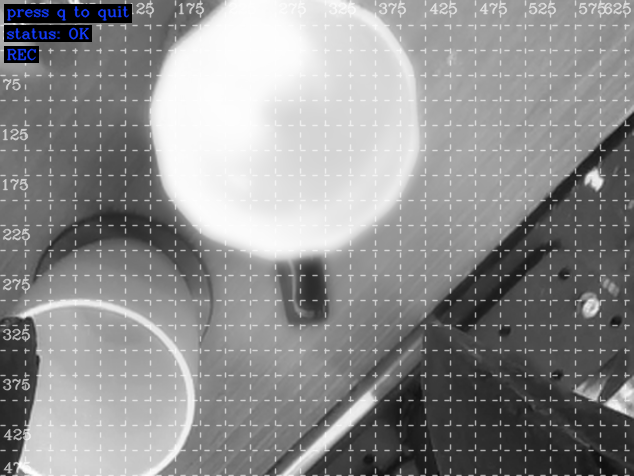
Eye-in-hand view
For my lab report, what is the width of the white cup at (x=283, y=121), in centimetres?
8.3 cm
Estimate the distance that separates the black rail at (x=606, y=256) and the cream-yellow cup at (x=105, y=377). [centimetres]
25.2 cm
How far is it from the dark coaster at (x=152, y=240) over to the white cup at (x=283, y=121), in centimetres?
8.6 cm
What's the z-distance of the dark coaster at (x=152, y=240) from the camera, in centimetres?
35.6 cm
